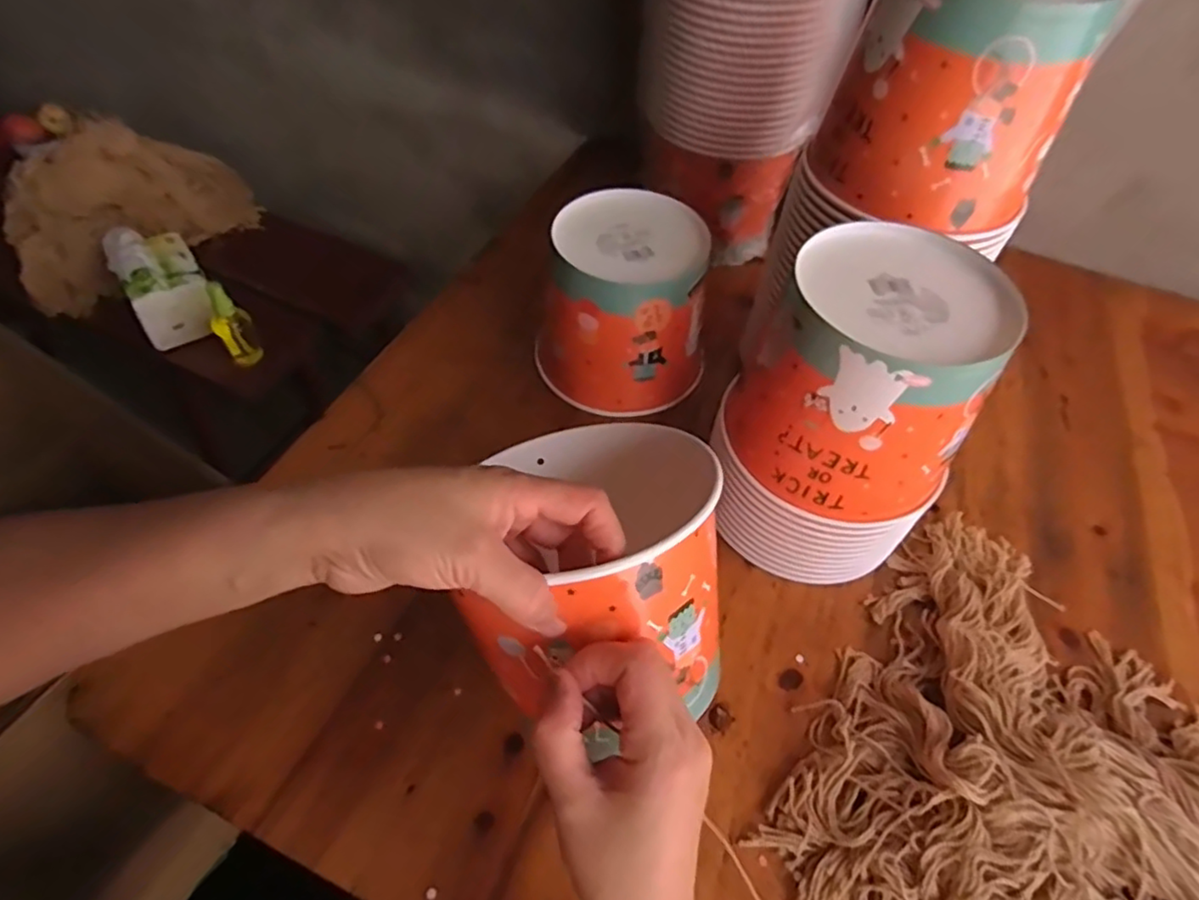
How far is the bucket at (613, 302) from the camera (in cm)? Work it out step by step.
Opposite edges: (623, 188), (623, 418)
True size ~ 20.2 cm
Size in pixels = 418 - 188 = 230 px
Focal length ~ 640 px
Depth = focal length * true size / size in pixels = 640 * 20.2 / 230 = 56.2 cm
